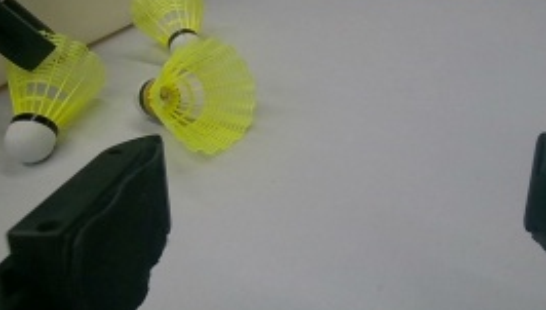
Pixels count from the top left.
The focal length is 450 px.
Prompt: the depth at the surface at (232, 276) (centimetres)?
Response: Looks like 19.2 centimetres.

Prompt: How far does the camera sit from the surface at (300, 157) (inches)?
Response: Approximately 9.8 inches.

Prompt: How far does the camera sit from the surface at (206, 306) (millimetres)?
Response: That's 183 millimetres.

